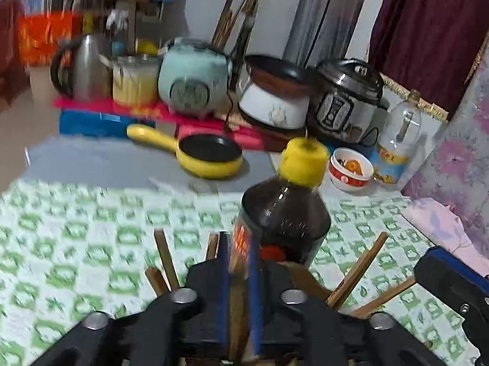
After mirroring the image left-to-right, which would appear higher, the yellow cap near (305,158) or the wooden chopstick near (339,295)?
the yellow cap
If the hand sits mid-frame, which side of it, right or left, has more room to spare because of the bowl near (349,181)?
left
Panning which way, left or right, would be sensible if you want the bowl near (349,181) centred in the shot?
right
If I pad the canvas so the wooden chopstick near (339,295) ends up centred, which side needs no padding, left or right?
left
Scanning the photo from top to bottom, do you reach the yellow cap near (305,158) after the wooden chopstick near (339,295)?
no
